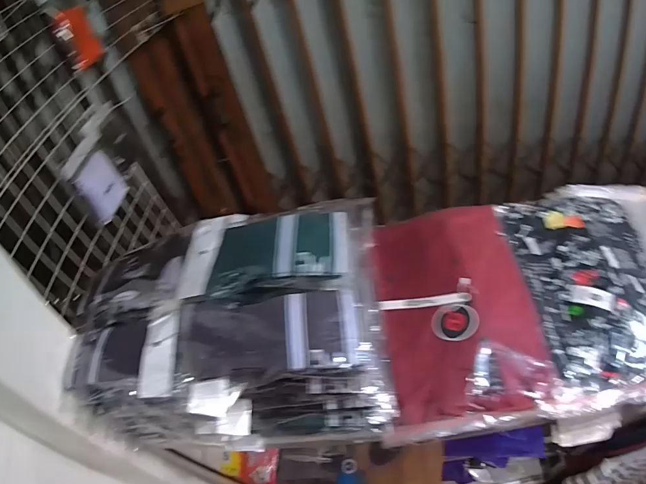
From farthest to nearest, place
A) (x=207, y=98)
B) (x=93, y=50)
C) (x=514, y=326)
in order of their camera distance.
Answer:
(x=207, y=98) → (x=93, y=50) → (x=514, y=326)

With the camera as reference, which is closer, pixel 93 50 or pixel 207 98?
pixel 93 50

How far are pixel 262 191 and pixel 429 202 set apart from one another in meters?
0.806

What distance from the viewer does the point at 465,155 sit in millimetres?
1639

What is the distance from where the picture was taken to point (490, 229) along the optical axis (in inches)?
25.62

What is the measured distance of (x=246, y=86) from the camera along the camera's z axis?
1512 millimetres

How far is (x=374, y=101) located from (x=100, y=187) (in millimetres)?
1106

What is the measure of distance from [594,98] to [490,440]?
141.3 cm

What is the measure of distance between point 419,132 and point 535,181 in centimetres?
61.3

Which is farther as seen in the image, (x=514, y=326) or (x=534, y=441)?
(x=534, y=441)

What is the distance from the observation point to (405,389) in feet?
1.684

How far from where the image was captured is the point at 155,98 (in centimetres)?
153.7

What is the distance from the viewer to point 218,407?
1.402 feet

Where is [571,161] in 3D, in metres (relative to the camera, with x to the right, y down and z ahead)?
(1.120, -0.408, 1.560)

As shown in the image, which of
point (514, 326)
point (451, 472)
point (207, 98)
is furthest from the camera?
point (207, 98)

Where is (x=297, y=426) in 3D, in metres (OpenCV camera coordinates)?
(-0.042, 0.258, 0.521)

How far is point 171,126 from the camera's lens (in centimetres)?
163.4

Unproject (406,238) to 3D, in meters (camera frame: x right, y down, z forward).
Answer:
(0.140, -0.007, 0.666)

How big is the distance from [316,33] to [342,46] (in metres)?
0.109

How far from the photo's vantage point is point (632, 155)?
1.472 metres

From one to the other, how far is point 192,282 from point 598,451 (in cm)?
94.1

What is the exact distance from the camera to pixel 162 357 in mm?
441
